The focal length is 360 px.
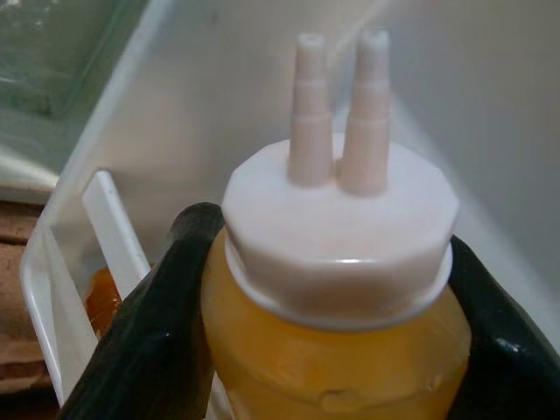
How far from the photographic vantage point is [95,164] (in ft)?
0.463

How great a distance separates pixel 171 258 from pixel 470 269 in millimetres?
55

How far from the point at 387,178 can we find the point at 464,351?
31mm

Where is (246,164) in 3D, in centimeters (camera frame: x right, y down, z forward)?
(-0.6, -0.8, 6.6)

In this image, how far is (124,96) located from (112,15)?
24.5 centimetres

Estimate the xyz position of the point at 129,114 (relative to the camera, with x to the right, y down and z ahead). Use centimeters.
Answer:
(-5.4, -3.3, 12.7)

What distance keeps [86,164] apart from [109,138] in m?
0.018

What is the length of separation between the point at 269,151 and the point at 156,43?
0.231 ft

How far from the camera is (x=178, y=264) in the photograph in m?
0.063

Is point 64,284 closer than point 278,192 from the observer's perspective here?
No

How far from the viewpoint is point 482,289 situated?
6.4cm

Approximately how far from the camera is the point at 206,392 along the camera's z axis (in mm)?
68

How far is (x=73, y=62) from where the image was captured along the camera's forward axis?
1.104 ft

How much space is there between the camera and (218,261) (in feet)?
0.209

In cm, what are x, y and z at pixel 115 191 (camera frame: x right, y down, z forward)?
(-6.6, -0.6, 14.1)

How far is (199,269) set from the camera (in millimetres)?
63

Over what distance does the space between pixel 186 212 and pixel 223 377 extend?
0.126 ft

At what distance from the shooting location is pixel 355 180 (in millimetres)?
58

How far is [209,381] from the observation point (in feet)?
0.224

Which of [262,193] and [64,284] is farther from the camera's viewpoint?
[64,284]
